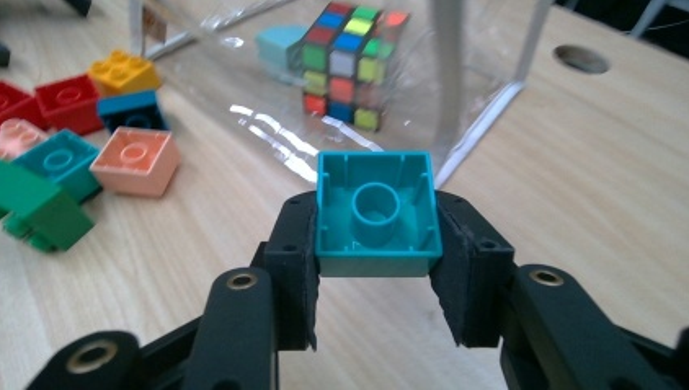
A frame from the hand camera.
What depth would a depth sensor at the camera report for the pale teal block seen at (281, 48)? 25.1 cm.
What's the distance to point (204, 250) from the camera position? 18.4 cm.
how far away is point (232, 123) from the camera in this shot 24.5 cm.
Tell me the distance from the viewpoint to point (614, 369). 4.7 cm.
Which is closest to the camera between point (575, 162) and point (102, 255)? Point (102, 255).
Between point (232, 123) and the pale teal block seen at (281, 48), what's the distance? 6.4 cm.
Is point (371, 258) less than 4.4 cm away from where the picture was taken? No.
